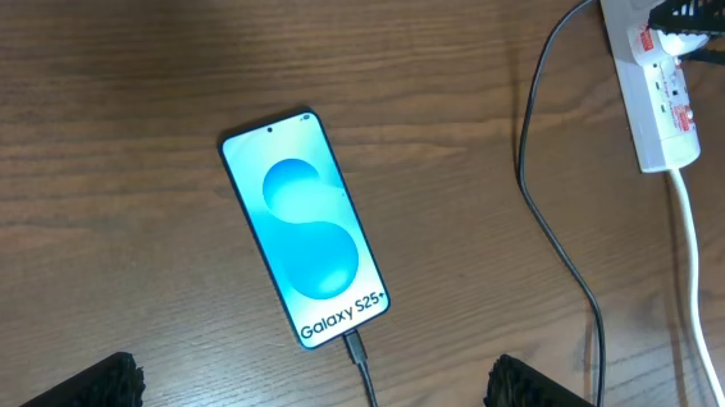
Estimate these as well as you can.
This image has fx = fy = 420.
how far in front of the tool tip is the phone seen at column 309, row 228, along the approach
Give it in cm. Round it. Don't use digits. Nineteen centimetres
